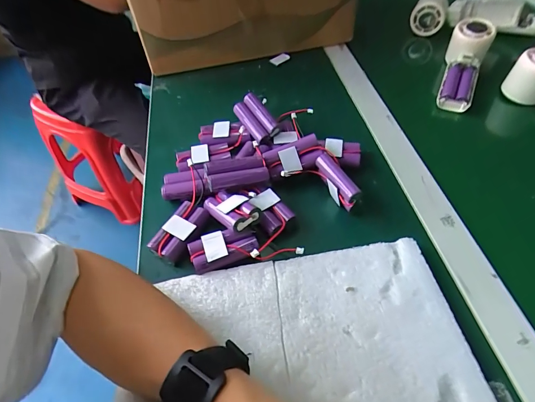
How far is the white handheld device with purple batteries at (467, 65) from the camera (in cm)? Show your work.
Edge pixels: (480, 17), (446, 111)
Actual size ≈ 14.8 cm
Apparent size = √((480 − 446)² + (111 − 17)²) = 100 px
Focal length ≈ 340 px
Distance = focal length × actual size / apparent size = 340 × 14.8 / 100 = 50.3 cm
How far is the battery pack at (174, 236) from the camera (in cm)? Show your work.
Edge pixels: (199, 205), (160, 257)
Actual size ≈ 6.8 cm
Apparent size = √((199 − 160)² + (257 − 205)²) = 65 px
Distance = focal length × actual size / apparent size = 340 × 6.8 / 65 = 35.6 cm
